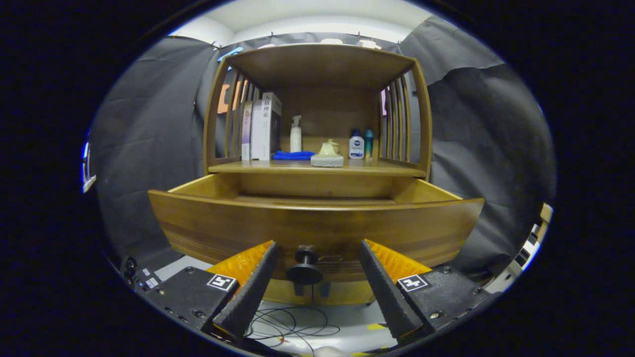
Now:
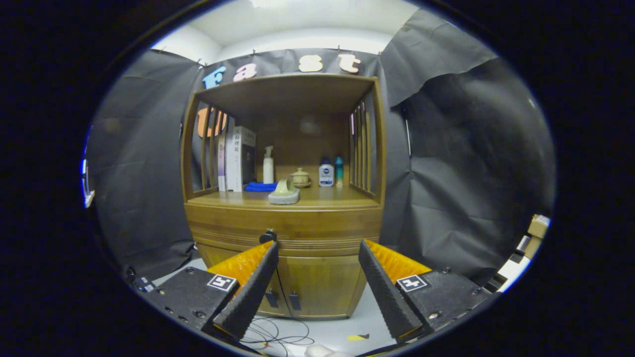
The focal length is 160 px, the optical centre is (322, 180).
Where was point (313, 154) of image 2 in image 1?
[342, 127]
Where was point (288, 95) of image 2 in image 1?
[325, 65]
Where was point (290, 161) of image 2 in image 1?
[318, 133]
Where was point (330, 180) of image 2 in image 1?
[361, 153]
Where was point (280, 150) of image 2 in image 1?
[307, 121]
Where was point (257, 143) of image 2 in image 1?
[283, 114]
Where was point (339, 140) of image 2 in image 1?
[369, 115]
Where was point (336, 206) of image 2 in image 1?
[385, 171]
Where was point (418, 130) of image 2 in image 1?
[439, 115]
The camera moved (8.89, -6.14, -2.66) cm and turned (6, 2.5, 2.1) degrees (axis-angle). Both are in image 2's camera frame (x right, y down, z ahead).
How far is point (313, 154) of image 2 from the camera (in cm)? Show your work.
Match in image 1: (342, 127)
Lens distortion: too large to triangulate
Depth ≈ 68.1 cm
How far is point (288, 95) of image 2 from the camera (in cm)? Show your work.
Match in image 1: (325, 65)
Lens distortion: too large to triangulate
Depth ≈ 44.8 cm
